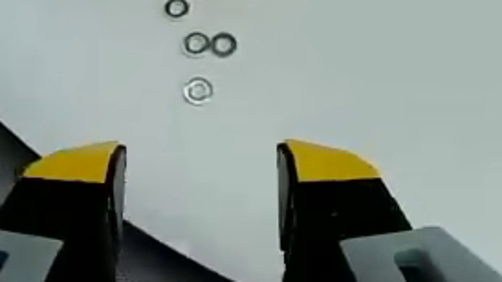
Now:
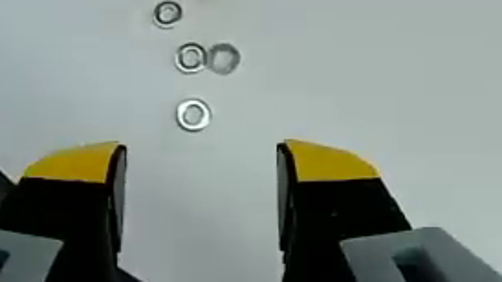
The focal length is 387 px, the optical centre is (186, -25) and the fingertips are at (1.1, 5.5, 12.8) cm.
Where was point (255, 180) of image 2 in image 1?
[253, 150]
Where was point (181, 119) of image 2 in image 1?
[187, 95]
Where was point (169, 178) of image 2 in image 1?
[174, 145]
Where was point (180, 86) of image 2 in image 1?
[186, 68]
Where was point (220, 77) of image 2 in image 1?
[222, 60]
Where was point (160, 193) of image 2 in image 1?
[166, 157]
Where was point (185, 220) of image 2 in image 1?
[190, 181]
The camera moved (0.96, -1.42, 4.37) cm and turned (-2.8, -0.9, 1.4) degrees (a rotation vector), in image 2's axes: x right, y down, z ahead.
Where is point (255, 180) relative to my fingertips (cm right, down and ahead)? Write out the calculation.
Same point in image 1: (253, 150)
Lens distortion: too large to triangulate
Estimated depth: about 18.4 cm
Right of the camera: about 3.7 cm
Down from the camera: about 11.0 cm
Offset = (right, down, depth) - fingertips = (3.7, 11.0, 18.4) - (1.1, 5.5, 12.8) = (2.6, 5.5, 5.6) cm
Between the fingers? no
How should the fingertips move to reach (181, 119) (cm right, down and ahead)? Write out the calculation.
Same point in image 1: (187, 95)
Lens distortion: small
With the camera's turn undone = (187, 95) rotated by (2.8, 0.9, -1.4) degrees = (196, 74)
Parallax in y = 74 - 119 = -45 px
Pixels from centre = 74 - (-25) = 99 px
Depth = (focal length * move down - pixels from centre * move ahead) / parallax = (387 * (-1.42) - 99 * 4.37) / (-45) = (-549.54 - 432.63) / (-45) = -982.17 / (-45) = 21.8 cm
Right of the camera: about -0.3 cm
Down from the camera: about 8.5 cm
Offset = (right, down, depth) - fingertips = (-0.3, 8.5, 21.8) - (1.1, 5.5, 12.8) = (-1.4, 3.0, 9.0) cm
Between the fingers? no
